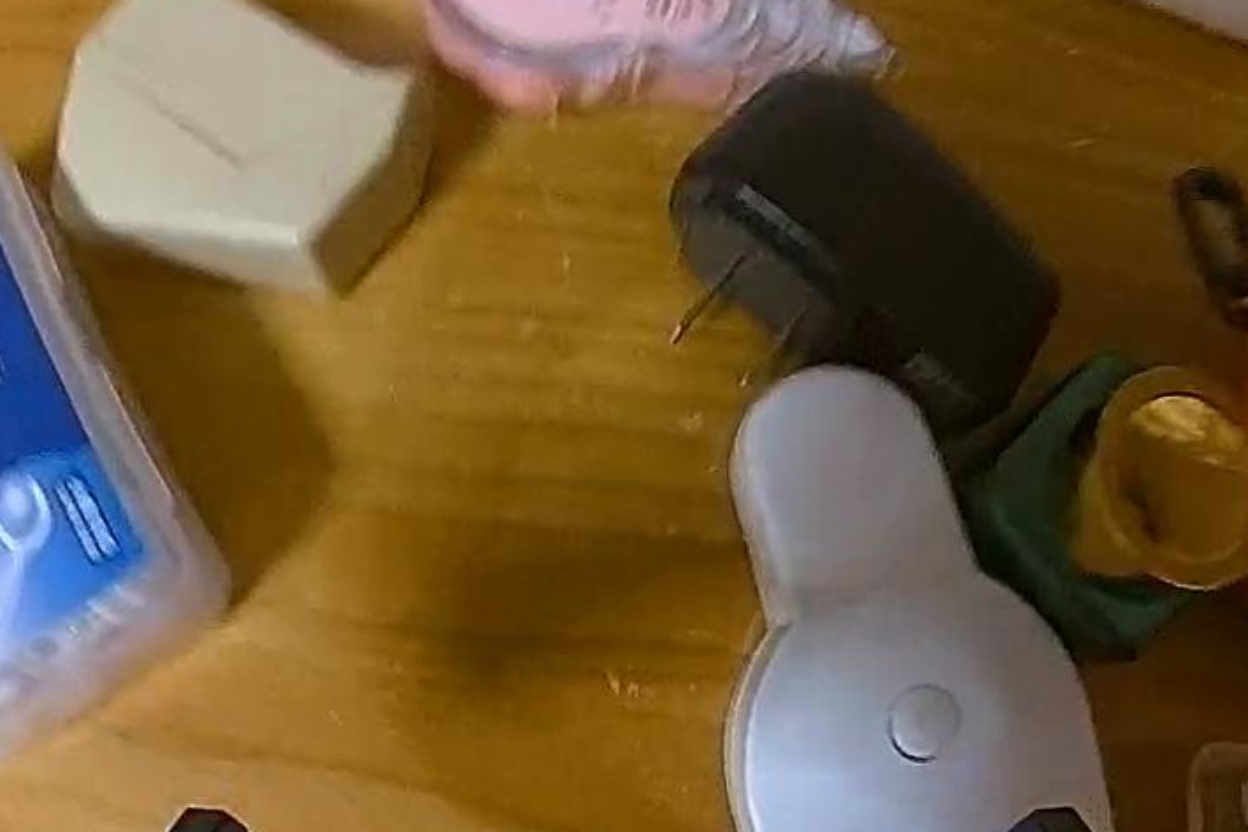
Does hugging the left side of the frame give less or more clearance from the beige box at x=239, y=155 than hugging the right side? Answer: less
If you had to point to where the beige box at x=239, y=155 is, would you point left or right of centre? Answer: left
